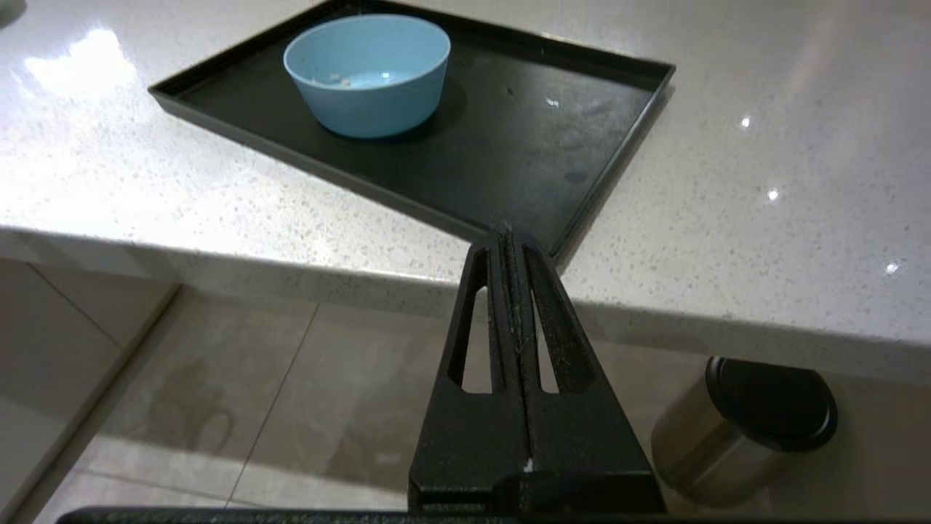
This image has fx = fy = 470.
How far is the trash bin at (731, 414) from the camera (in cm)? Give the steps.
Actual span: about 20.7 cm
Endpoints: (704, 374), (773, 474)
Apparent span = sqrt((773 - 704)^2 + (474 - 374)^2) = 121 px
Distance from the camera = focal length * actual span / apparent span = 470 * 20.7 / 121 = 80.4 cm
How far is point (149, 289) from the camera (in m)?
1.137
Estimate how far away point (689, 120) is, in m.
0.354
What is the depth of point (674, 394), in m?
1.103
